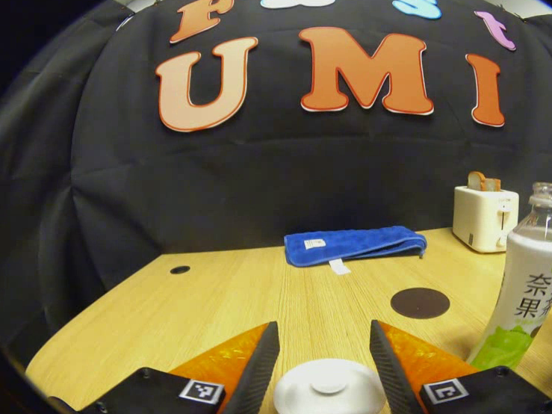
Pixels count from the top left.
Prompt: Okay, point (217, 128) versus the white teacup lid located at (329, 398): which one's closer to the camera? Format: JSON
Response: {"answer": "white teacup lid located at (329, 398)"}

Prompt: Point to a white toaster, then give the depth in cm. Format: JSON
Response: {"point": [485, 216], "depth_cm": 38.1}

